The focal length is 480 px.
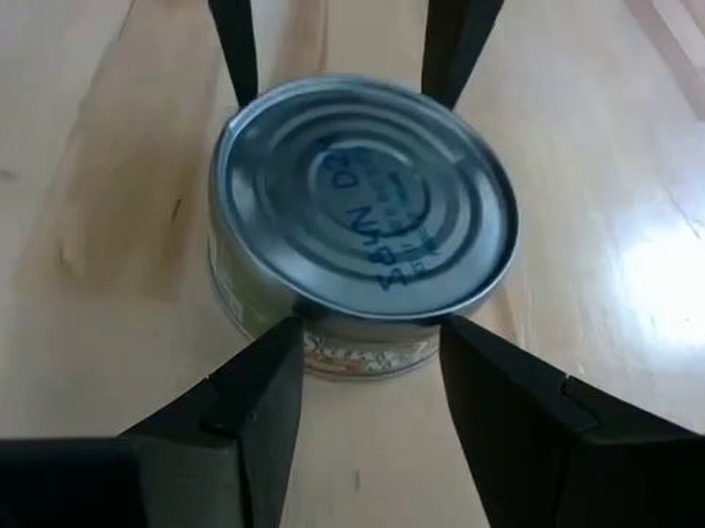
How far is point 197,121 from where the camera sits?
169 millimetres

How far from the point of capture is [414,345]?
0.11 metres

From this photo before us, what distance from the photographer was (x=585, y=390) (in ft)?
0.23

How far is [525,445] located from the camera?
71 mm

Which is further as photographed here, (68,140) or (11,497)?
(68,140)

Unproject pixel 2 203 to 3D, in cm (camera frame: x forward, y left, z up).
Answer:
(13.4, 10.1, 1.8)

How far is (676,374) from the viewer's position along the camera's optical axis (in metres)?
0.16

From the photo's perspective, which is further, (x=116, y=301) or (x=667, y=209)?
(x=667, y=209)

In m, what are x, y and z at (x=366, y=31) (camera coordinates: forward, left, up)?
(0.224, -0.006, 0.109)

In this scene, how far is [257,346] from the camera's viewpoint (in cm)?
8.7

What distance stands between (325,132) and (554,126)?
5.49 inches

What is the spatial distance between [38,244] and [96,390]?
0.155ft

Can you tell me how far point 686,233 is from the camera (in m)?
0.20

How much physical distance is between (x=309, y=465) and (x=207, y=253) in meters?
0.07

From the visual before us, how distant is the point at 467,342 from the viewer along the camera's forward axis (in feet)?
0.30

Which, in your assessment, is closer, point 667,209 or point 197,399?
point 197,399

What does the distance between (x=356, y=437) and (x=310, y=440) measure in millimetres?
12
